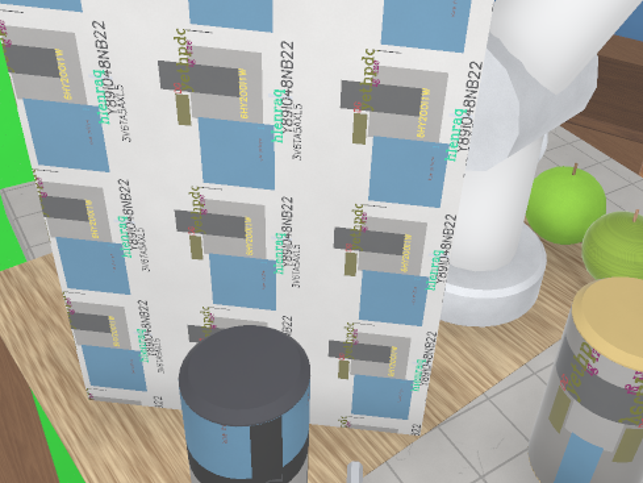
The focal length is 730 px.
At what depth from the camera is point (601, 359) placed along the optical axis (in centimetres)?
33.6

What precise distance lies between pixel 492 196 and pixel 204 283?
194 mm

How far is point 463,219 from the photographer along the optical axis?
481 mm

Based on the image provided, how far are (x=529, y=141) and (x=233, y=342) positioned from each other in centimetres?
21.9

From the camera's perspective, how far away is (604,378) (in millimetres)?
339

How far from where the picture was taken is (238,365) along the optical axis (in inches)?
11.94

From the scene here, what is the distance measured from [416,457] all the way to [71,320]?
0.684 ft

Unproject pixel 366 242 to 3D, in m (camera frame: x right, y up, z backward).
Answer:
(0.022, -0.001, -0.353)

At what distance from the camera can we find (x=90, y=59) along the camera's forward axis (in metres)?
0.31

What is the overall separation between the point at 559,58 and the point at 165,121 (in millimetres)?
213

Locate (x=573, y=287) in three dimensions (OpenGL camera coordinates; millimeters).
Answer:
(193, -36, -545)

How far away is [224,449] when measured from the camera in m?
0.30

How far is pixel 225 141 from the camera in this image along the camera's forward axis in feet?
1.08

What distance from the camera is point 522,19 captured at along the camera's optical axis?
0.38 m

